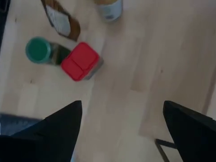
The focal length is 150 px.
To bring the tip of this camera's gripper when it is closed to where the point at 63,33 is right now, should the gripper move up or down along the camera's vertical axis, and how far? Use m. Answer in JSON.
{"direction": "up", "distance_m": 0.107}

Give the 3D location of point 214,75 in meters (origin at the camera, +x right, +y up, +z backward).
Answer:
(0.235, 0.012, -0.320)

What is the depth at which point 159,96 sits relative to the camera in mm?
332

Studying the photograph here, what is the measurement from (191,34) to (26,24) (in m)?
0.39

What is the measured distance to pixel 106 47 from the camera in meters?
0.34

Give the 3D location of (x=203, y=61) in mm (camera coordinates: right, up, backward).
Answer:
(212, 43, -321)

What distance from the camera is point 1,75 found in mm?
362

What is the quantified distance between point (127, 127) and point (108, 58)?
16.6 cm

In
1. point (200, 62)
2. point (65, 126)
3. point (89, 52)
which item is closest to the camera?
point (65, 126)

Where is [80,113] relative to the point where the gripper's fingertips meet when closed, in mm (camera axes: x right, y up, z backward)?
(-30, -3, 9)

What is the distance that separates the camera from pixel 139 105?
336 millimetres

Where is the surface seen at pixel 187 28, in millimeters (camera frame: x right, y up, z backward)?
(176, 116, -322)

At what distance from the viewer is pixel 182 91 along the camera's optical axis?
327 millimetres

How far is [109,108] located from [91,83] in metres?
0.07

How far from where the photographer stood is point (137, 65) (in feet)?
1.09

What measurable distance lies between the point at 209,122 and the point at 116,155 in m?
0.32

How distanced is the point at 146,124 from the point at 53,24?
0.926 feet

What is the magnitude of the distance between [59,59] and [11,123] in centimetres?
21.7

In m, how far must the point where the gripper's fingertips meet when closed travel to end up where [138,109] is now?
0.24

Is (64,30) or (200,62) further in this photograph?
(200,62)

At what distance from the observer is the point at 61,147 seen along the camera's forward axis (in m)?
0.07

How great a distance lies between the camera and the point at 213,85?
321mm

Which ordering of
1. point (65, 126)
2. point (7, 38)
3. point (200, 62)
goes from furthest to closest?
point (7, 38)
point (200, 62)
point (65, 126)

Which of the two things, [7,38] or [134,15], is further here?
[7,38]

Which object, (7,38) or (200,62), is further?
(7,38)

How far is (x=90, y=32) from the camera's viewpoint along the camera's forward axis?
340 millimetres

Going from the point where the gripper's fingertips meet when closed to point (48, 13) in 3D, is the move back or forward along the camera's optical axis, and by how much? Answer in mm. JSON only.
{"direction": "forward", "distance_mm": 131}
